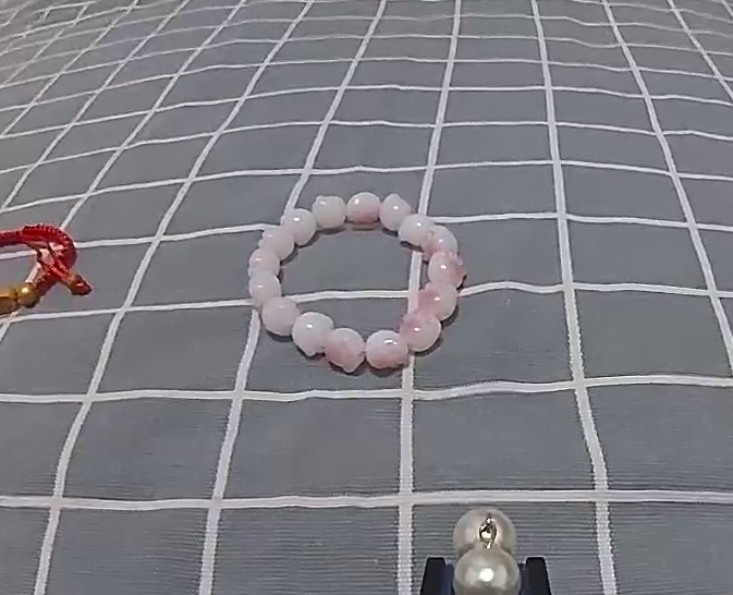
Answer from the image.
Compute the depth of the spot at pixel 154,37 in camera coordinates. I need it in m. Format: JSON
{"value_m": 0.414}
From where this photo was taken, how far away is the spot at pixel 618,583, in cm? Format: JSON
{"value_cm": 14.3}
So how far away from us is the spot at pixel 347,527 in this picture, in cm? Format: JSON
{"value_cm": 16.0}
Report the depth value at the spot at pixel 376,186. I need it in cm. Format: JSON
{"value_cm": 25.9}
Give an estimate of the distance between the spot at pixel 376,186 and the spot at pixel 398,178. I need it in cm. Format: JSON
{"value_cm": 1.0}
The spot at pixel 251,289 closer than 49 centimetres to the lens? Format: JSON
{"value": true}
